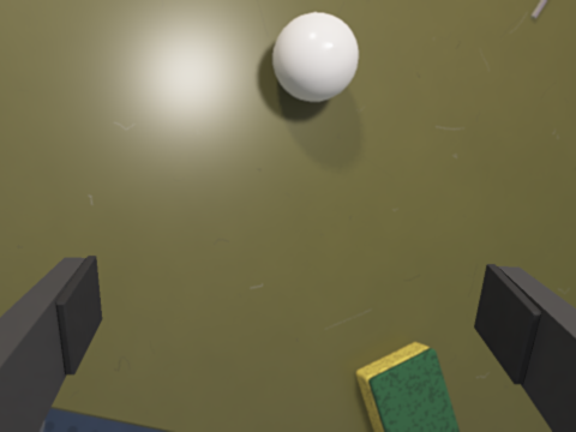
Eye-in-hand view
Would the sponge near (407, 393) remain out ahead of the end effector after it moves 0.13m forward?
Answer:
Yes
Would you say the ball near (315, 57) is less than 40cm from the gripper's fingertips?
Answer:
Yes
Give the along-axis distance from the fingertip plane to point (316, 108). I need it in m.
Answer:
0.273m
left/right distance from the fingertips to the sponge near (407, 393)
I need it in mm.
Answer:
Right 103mm
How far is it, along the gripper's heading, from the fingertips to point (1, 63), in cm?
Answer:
21.6cm
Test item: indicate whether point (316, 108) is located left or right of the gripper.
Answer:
Right
